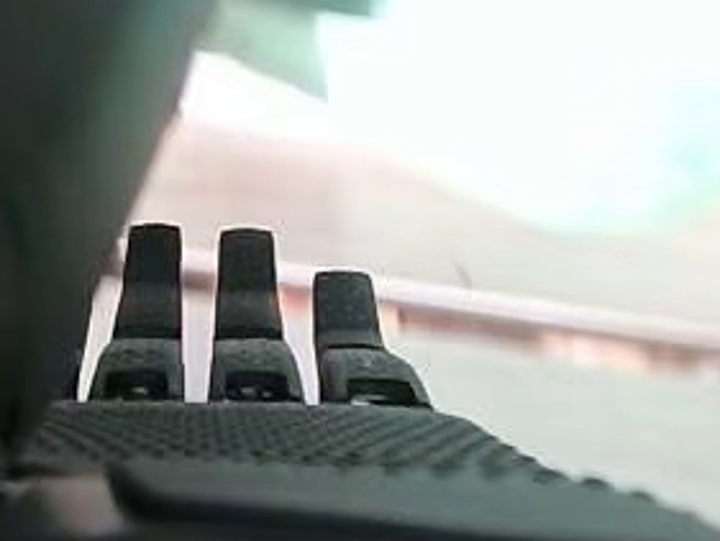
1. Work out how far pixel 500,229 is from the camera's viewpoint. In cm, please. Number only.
30.3
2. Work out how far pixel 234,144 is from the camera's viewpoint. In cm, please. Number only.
29.7
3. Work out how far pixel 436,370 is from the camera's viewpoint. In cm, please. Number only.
27.0
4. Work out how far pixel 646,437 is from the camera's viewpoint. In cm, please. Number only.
27.5
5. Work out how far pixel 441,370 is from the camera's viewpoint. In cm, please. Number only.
27.1
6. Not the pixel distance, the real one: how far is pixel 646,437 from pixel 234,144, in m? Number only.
0.167
